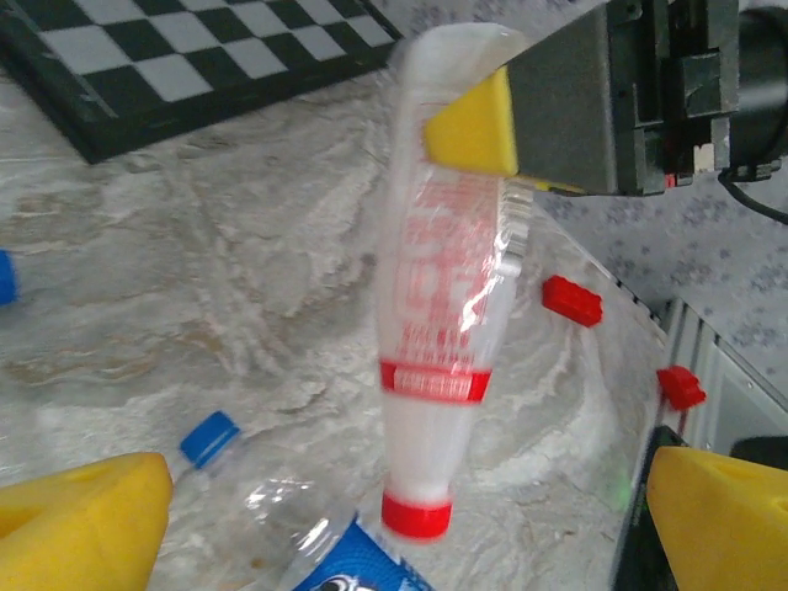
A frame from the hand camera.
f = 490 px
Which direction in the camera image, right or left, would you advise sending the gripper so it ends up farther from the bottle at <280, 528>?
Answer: right
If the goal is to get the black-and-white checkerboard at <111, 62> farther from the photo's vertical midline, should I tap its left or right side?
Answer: right
